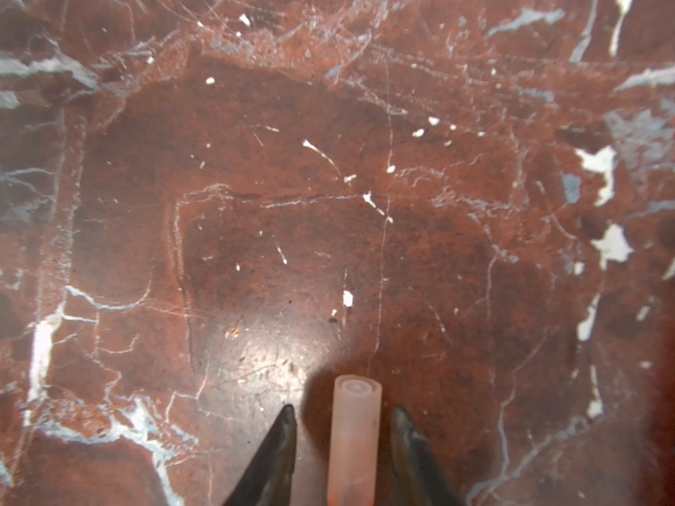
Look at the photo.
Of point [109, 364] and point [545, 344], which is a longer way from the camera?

Point [109, 364]

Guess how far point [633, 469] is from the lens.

Roughly 3.2 in

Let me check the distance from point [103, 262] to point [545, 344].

Roughly 6.7 in

